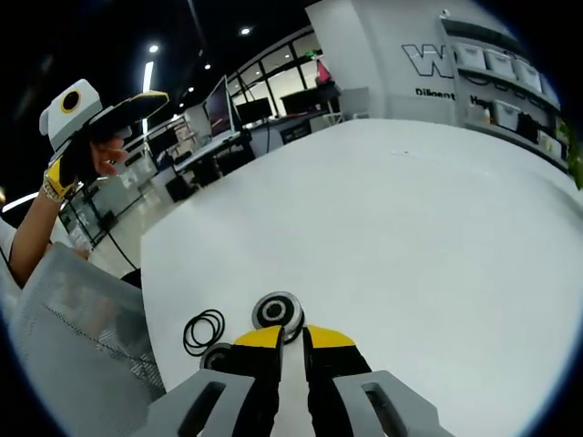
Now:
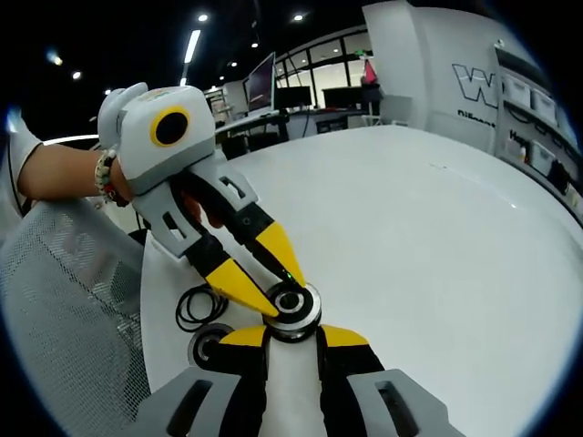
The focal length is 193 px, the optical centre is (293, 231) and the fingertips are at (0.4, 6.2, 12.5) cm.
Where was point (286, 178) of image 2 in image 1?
[258, 198]
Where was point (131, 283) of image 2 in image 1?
[136, 325]
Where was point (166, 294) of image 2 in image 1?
[171, 328]
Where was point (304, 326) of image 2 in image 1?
[292, 328]
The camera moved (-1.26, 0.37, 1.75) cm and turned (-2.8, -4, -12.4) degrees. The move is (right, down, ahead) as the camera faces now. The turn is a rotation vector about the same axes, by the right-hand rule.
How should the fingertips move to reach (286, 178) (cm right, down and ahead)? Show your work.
Same point in image 1: (258, 198)
Lens distortion: small
With the camera's turn undone = (258, 198) rotated by (2.8, 4, 12.4) degrees = (280, 183)
Shift in x = 280 − 286 = -6 px, too small to triangulate
Estimated depth ≈ 34.2 cm
Right of the camera ≈ -1.3 cm
Down from the camera ≈ -9.7 cm
From the fingertips = (right, down, depth) − fingertips = (-1.3, -9.7, 34.2) − (0.4, 6.2, 12.5) = (-1.7, -15.9, 21.7) cm
Between the fingers? no
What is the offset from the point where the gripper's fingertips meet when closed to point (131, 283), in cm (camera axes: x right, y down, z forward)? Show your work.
Same point in image 1: (136, 325)
Lens distortion: too large to triangulate
Estimated depth ≈ 18.8 cm
Right of the camera ≈ -22.3 cm
Down from the camera ≈ 7.1 cm
From the fingertips = (right, down, depth) − fingertips = (-22.3, 7.1, 18.8) − (0.4, 6.2, 12.5) = (-22.7, 0.9, 6.3) cm
Between the fingers? no
